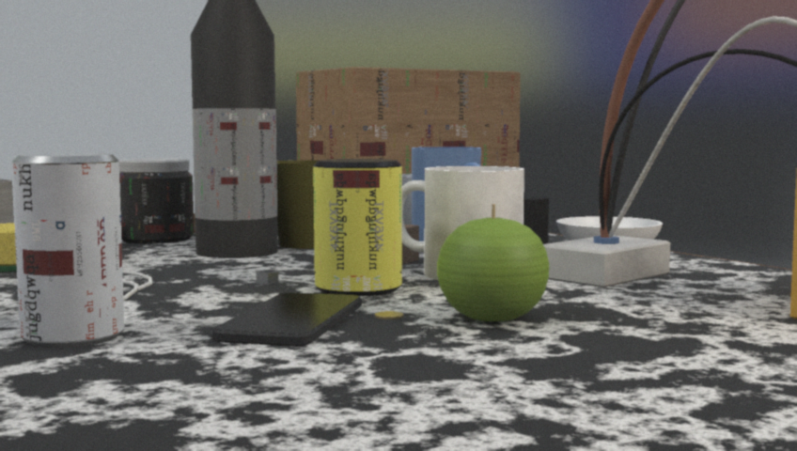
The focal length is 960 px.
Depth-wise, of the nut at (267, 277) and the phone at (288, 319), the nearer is the phone.
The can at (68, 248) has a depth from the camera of 24 inches.
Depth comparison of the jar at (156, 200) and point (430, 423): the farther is the jar at (156, 200).
